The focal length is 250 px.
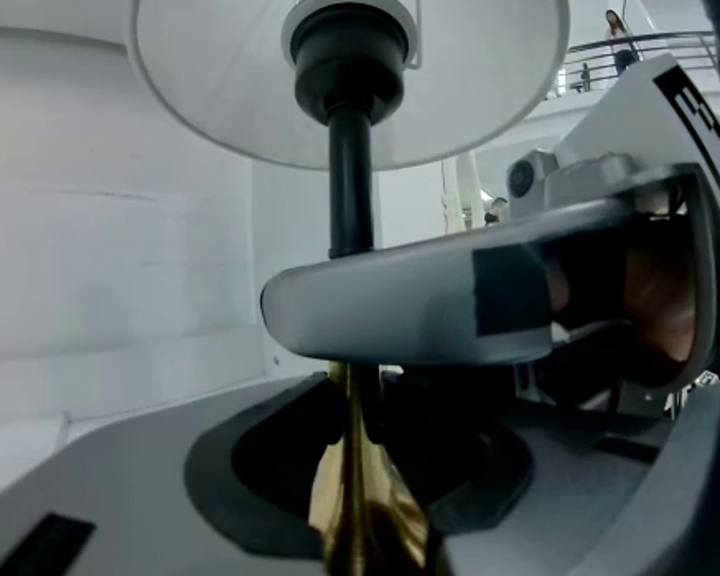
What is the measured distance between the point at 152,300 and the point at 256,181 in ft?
0.768

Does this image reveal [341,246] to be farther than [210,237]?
No

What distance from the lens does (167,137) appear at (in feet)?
0.814

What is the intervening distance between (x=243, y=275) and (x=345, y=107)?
335mm

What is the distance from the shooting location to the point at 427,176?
0.875 m

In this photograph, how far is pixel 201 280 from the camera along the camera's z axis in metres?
0.312

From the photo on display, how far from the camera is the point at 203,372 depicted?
309mm

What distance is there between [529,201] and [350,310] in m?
0.096

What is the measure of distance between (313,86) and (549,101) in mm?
4026

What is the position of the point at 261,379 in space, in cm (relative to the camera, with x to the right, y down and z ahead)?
(-15.5, 14.9, 37.4)

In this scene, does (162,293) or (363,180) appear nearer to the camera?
(363,180)

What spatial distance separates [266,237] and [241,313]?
12.4 centimetres

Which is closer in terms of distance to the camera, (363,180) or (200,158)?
(363,180)

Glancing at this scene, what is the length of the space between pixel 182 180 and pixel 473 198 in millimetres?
1535

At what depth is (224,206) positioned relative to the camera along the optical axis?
33.0cm

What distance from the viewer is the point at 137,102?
0.204 metres

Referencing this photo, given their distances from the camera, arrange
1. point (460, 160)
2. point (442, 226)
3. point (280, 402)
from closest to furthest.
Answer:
point (280, 402)
point (442, 226)
point (460, 160)

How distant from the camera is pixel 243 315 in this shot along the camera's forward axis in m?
0.364

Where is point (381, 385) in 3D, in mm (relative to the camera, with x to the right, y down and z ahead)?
(9, 41, 103)

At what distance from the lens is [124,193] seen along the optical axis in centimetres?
22.1

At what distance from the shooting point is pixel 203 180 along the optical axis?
0.299 metres

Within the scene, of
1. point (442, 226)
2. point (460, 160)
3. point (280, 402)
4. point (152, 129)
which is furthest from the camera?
point (460, 160)

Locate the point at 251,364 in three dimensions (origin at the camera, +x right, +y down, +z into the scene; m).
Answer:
(-0.167, 0.123, 0.365)
